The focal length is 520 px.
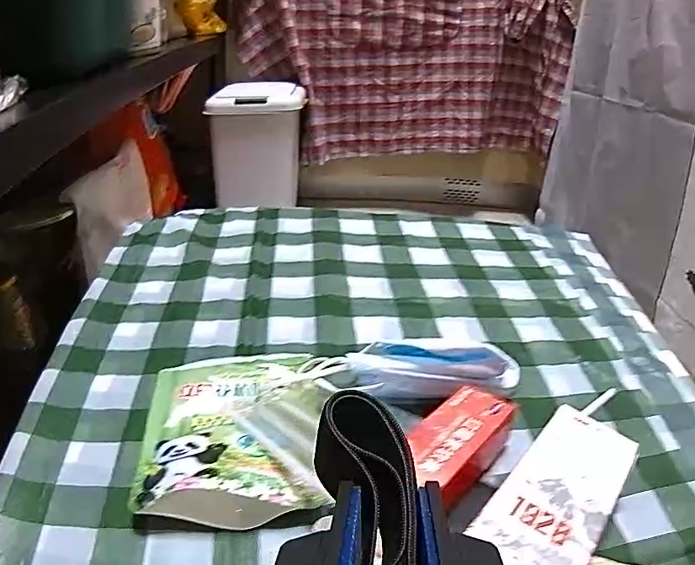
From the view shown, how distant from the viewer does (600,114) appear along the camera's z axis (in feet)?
3.142

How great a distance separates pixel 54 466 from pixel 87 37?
430 mm

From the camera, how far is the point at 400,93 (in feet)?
3.889

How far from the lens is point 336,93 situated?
1162mm

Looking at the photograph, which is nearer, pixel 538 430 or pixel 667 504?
pixel 667 504

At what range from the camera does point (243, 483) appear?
216mm

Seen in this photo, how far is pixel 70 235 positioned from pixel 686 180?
86.7 cm

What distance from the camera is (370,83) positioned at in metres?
1.166

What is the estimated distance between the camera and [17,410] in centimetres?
47.0

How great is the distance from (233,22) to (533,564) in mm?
1209

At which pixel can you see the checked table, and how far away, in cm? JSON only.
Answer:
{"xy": [238, 274], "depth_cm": 42.0}

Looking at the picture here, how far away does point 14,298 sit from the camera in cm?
50.8

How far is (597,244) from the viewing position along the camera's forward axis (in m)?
0.978

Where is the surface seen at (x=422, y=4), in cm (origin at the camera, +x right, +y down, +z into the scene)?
(15.9, -65.9, 108.4)

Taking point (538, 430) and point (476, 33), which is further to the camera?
point (476, 33)

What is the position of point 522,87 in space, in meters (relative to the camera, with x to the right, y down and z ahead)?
(0.424, -0.507, 1.195)

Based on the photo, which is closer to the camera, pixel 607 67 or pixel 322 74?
pixel 607 67

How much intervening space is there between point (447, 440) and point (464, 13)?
1.145 meters
